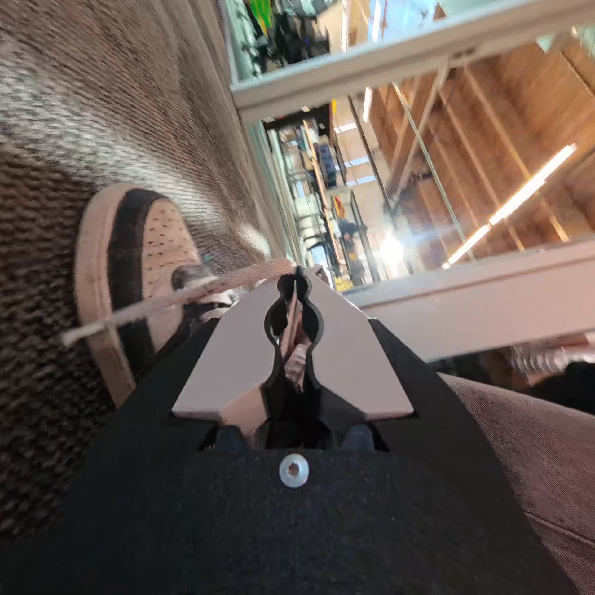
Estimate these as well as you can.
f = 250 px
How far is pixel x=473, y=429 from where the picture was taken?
61 mm
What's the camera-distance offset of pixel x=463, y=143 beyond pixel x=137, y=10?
3743 mm
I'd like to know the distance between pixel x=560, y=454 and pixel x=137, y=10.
668 mm
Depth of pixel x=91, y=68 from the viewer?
232 mm
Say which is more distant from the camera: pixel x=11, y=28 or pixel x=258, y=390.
Pixel x=11, y=28
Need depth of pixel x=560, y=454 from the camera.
163 mm
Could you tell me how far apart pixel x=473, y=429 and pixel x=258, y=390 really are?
55 mm
